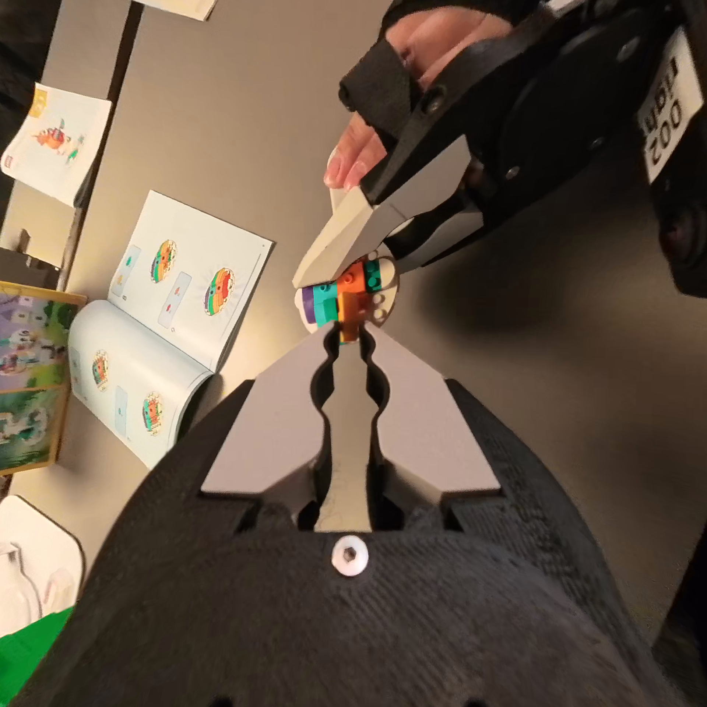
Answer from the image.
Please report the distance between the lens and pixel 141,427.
0.279 meters
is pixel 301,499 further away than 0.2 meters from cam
No
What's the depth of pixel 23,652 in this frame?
0.211 meters
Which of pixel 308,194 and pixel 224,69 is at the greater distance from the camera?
Pixel 224,69
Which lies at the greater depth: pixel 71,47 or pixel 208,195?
Pixel 71,47
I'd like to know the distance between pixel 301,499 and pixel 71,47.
0.624 meters
